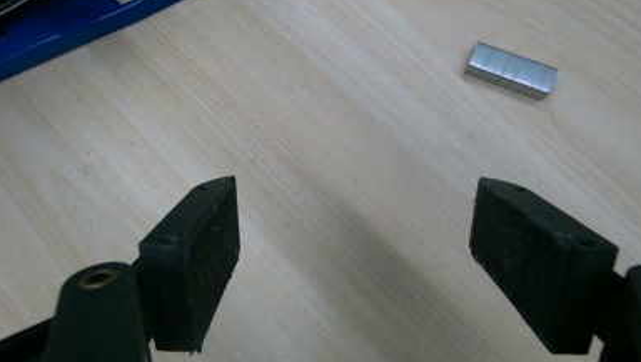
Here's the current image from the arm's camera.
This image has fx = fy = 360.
Can you estimate how far the spot at pixel (302, 204) is from the stapler located at (70, 17)? Give it in cm.
14.6
The stapler located at (70, 17) is how far from the camera? Give it in cm.
17.6
How far away from the viewer does the spot at pixel (623, 252) sit? Give it in cm.
14.6
Kindly provide the distance between the spot at pixel (112, 97) and the spot at pixel (279, 237). Give it in cm.
10.8
Say the depth of the spot at pixel (501, 89). Give it in cm.
16.1
What distance separates the spot at pixel (623, 252) from the spot at pixel (631, 69)? Give it in cm.
8.1
The spot at pixel (302, 204) — depth? Give it in cm.
15.9
Estimate how far from the lens the spot at pixel (279, 237) is. Give it in cm.
15.8
